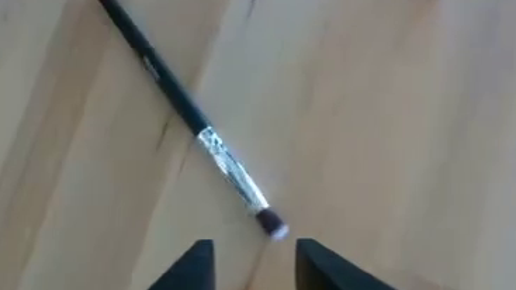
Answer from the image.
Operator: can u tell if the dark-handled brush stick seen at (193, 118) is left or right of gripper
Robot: left
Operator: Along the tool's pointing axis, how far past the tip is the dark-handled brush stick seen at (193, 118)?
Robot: about 3.7 in
